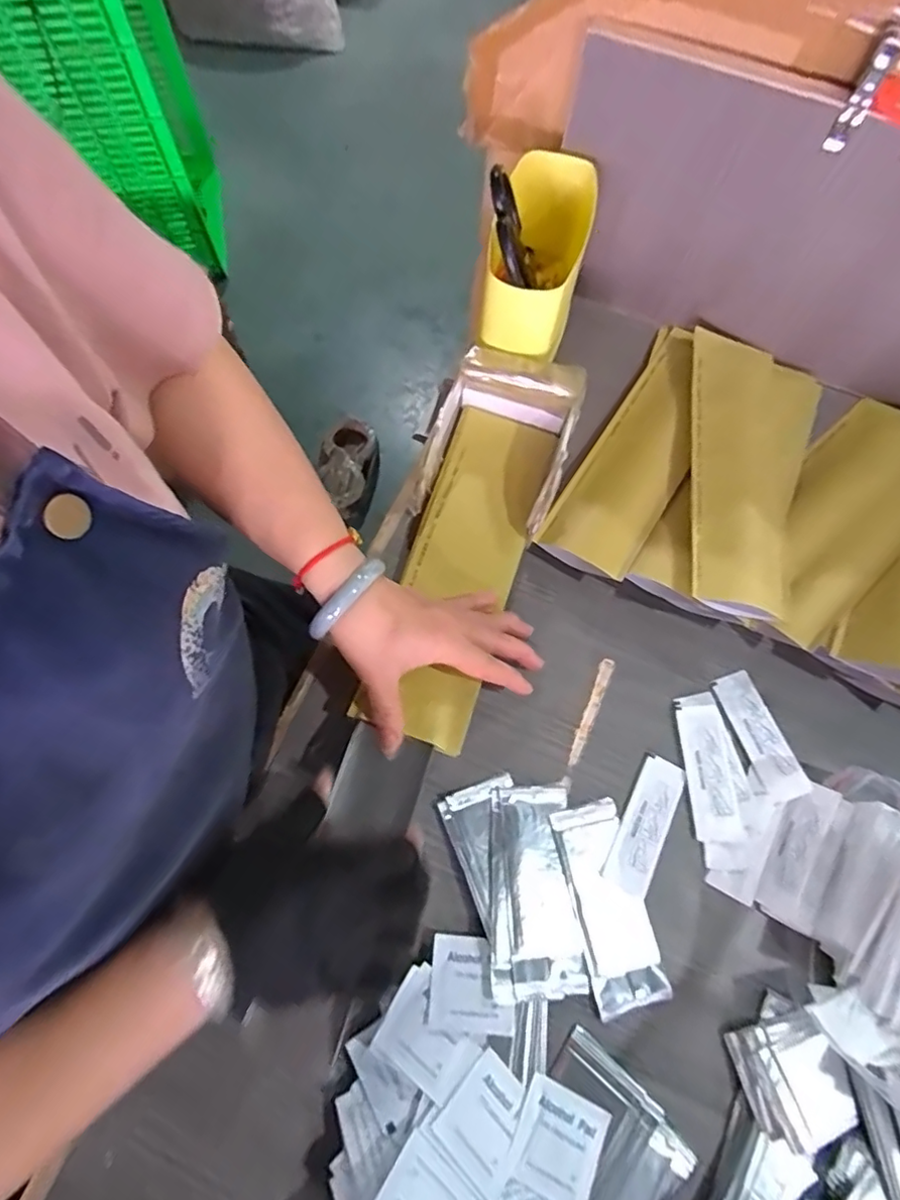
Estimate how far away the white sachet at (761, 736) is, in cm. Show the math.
Opposite edges: (723, 677), (794, 799)
Real size ~ 10.4 cm
Size in the image = sqrt((794 - 723)**2 + (799 - 677)**2) = 141 px
Focal length ~ 590 px
Depth = focal length * real size / size in the image = 590 * 10.4 / 141 = 43.5 cm
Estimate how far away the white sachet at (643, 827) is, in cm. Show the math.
Opposite edges: (667, 760), (620, 890)
Real size ~ 9.6 cm
Size in the image = sqrt((667 - 620)**2 + (890 - 760)**2) = 138 px
Depth = focal length * real size / size in the image = 590 * 9.6 / 138 = 41.0 cm
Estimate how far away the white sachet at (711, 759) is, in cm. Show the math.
Opposite edges: (701, 692), (727, 842)
Real size ~ 10.9 cm
Size in the image = sqrt((727 - 701)**2 + (842 - 692)**2) = 152 px
Depth = focal length * real size / size in the image = 590 * 10.9 / 152 = 42.3 cm
